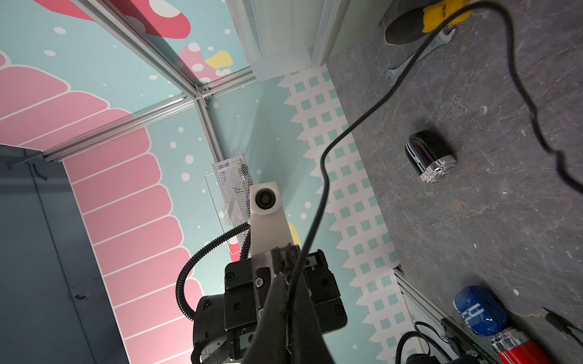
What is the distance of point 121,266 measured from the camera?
27.48 inches

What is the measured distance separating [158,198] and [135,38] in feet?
1.533

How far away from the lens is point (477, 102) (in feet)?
0.734

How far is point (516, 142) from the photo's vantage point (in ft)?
0.659

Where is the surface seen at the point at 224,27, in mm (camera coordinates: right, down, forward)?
(-150, -336, 491)

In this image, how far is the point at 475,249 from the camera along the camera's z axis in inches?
11.80

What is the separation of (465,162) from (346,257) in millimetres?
495

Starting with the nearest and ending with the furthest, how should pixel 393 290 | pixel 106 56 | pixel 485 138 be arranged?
pixel 485 138
pixel 106 56
pixel 393 290

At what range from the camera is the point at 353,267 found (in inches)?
26.71

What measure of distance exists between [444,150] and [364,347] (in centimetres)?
68.5

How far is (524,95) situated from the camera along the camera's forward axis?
0.182m

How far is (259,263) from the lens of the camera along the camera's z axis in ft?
0.585

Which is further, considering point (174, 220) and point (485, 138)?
point (174, 220)

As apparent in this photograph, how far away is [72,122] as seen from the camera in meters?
0.602

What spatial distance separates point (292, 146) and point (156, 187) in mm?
481

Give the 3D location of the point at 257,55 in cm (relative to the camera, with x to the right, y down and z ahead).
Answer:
(-4.0, -15.8, 28.6)

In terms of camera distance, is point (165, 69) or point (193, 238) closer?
point (165, 69)
